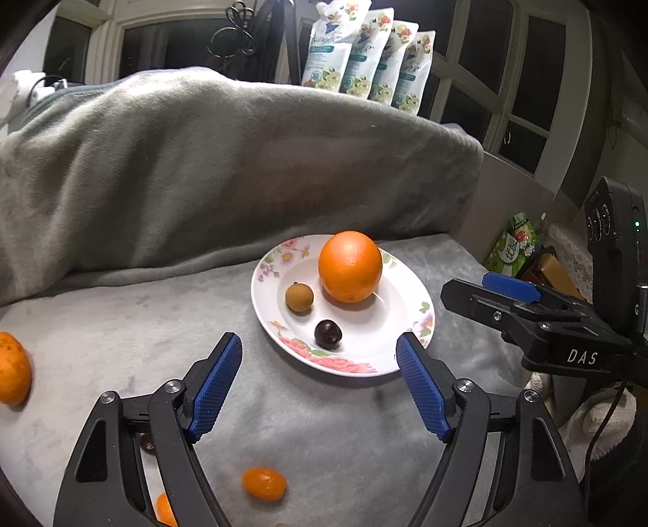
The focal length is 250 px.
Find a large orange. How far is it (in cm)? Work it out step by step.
Pixel: (349, 266)
Endpoints: (350, 231), (350, 303)
Apparent span = 303 - 231 = 72 px
Physical span ≈ 6.9 cm
Depth = focal length × physical span / apparent span = 250 × 6.9 / 72 = 24.0 cm
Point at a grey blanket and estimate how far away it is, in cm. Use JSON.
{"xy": [154, 174], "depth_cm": 18.4}
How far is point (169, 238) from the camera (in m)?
0.226
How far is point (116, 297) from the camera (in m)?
0.198
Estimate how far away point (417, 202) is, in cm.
35.5
